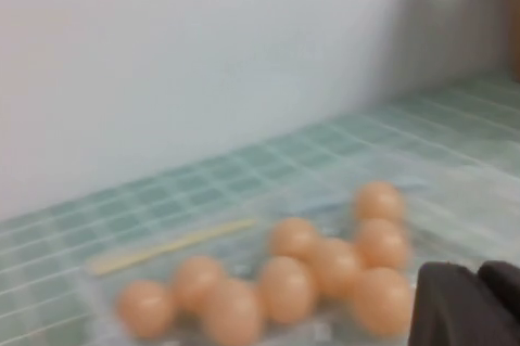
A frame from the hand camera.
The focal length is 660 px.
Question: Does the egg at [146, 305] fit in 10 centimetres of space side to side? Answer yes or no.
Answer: Yes

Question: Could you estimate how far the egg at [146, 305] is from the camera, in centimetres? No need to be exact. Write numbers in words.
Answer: Forty-seven centimetres

